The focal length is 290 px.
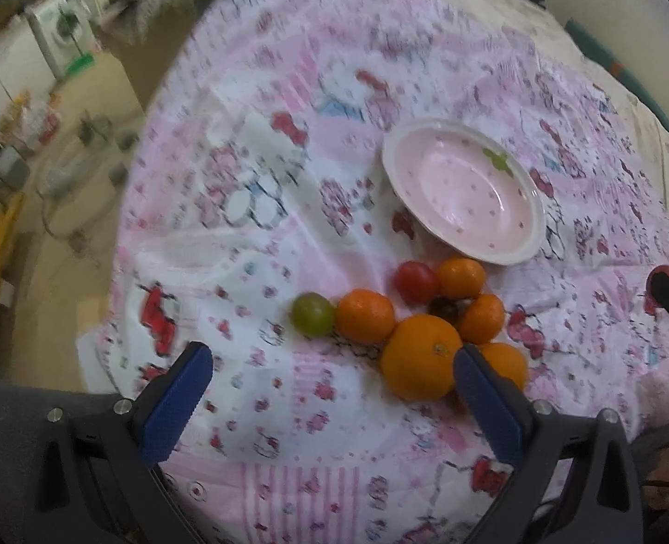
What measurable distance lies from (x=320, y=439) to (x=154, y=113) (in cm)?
36.3

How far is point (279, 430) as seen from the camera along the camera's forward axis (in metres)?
0.17

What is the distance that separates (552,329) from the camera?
0.23m

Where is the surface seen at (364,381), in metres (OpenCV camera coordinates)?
(0.022, 0.080, 0.197)

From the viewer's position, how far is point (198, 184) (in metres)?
0.23

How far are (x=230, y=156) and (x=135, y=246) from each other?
131mm

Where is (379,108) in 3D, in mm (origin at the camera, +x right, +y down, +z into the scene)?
(54, -193, 295)

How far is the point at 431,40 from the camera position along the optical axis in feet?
1.17

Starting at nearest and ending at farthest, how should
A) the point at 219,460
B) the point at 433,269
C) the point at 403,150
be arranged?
the point at 219,460, the point at 433,269, the point at 403,150

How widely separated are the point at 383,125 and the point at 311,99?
0.09 meters

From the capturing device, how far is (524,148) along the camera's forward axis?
0.32m

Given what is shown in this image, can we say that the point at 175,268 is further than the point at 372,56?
No

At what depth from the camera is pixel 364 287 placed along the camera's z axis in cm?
22.7

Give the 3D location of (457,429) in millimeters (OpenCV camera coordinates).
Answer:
(99, 127, 188)

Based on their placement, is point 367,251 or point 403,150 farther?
point 403,150

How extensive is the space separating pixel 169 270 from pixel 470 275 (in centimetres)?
24.5

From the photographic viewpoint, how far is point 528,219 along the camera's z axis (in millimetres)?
263

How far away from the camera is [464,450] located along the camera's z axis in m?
0.18

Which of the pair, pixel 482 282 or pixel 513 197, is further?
pixel 513 197

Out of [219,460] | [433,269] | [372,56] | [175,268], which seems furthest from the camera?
[372,56]

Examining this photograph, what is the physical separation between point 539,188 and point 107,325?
20.61 inches

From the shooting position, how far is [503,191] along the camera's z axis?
11.36 inches

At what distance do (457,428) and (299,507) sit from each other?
0.441ft
